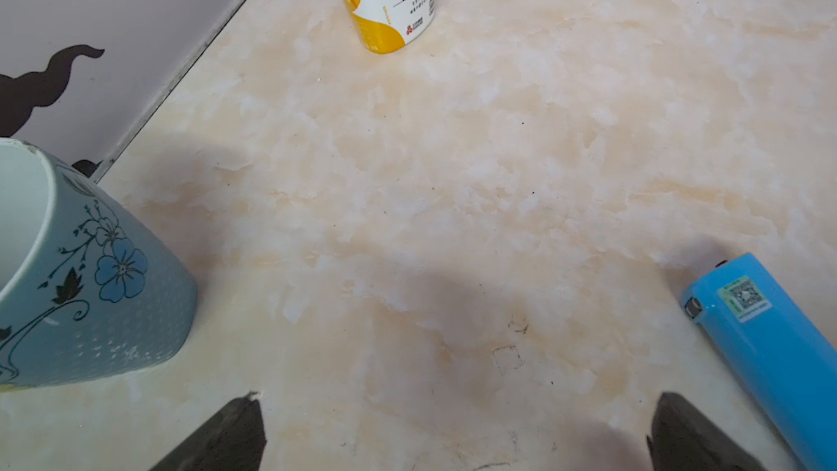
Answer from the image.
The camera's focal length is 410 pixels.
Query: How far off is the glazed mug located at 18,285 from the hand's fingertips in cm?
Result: 14.3 centimetres
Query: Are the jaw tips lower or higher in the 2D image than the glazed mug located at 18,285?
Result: lower
